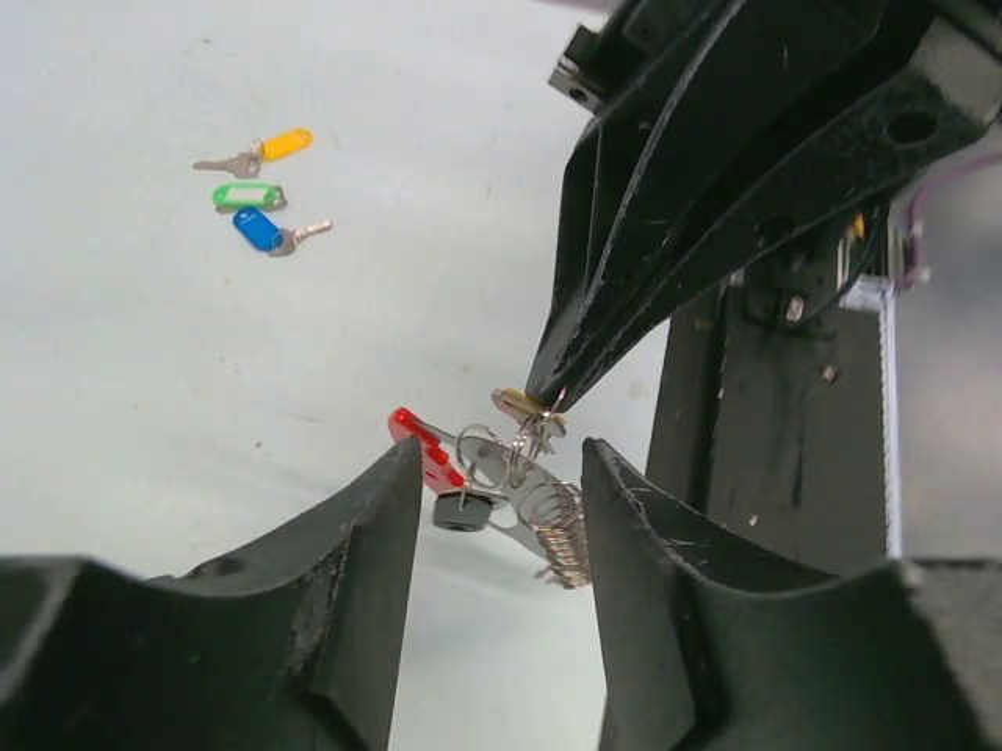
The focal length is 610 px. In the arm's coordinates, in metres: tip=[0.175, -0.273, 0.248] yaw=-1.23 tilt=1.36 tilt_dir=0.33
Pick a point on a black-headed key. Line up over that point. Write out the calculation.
Black-headed key: pixel (459, 510)
Going straight down, the gripper lands at: (482, 596)
Gap right in the image ≈ -0.011 m
Gap up in the image ≈ 0.003 m
Image right, in the arm's axes = (cos(yaw), sin(yaw)) = (cos(-1.23), sin(-1.23)) = (0.334, -0.942)
Image up, in the arm's axes = (-sin(yaw), cos(yaw)) = (0.942, 0.334)
Move = gap right × image right + gap up × image up = -0.011 × (0.334, -0.942) + 0.003 × (0.942, 0.334) = (-0.001, 0.011) m
New position = tip + move = (0.175, -0.273) + (-0.001, 0.011) = (0.174, -0.262) m
Length of the move = √((-0.001)² + 0.011²) = 0.011 m
Lined up already (within 0.02 m)? 0.011 < 0.02, so yes
